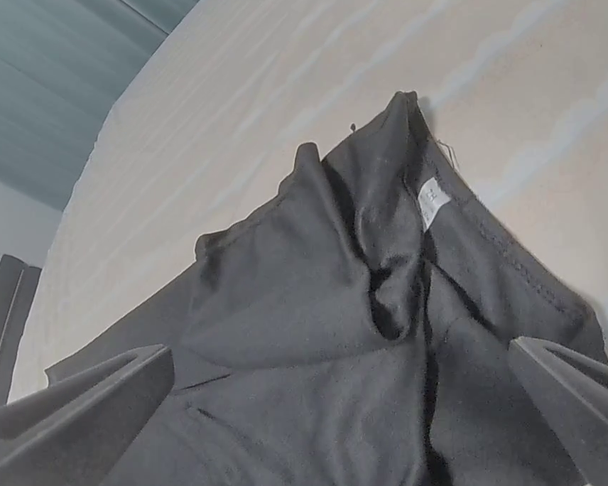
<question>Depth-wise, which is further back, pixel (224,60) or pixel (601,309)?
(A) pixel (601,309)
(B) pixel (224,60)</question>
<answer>(B)</answer>
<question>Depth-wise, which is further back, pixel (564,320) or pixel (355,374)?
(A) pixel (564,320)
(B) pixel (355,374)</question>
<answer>(B)</answer>
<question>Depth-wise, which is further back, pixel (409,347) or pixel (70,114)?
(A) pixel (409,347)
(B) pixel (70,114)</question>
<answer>(B)</answer>
